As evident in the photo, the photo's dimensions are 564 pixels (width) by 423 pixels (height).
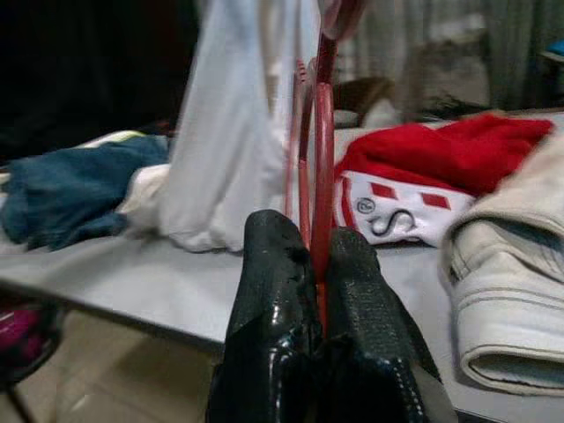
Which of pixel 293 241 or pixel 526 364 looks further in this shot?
pixel 526 364

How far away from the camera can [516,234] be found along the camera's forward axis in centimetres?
22.9

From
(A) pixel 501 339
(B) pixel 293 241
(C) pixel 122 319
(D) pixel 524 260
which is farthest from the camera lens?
(C) pixel 122 319

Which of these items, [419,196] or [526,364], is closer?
[526,364]

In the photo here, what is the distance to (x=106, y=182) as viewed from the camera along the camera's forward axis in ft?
1.62

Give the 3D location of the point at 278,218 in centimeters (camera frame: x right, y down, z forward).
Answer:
(-0.1, 0.3, 8.6)

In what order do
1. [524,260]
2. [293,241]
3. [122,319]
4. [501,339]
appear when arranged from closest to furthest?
[293,241]
[501,339]
[524,260]
[122,319]

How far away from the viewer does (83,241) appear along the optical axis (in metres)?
0.44

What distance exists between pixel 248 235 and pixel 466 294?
14.7 centimetres

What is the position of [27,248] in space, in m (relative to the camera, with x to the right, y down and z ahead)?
(-0.320, 0.051, 0.446)

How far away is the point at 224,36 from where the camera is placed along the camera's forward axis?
30.0 centimetres

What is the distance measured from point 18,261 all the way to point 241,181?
30.5cm

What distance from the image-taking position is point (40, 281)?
0.36 meters

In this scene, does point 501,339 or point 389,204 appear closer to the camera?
point 501,339

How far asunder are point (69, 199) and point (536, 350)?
0.48 metres

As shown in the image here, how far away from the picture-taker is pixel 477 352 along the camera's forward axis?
0.15 m

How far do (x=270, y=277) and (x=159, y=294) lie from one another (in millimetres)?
265

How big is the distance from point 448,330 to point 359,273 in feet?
0.58

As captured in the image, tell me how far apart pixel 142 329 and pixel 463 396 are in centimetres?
22.3

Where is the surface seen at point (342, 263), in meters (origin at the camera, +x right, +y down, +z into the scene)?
(0.012, 0.011, 0.072)

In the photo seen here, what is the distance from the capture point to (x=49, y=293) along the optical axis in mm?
344

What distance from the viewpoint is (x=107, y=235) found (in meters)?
0.46

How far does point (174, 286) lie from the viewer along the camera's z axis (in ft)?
1.01
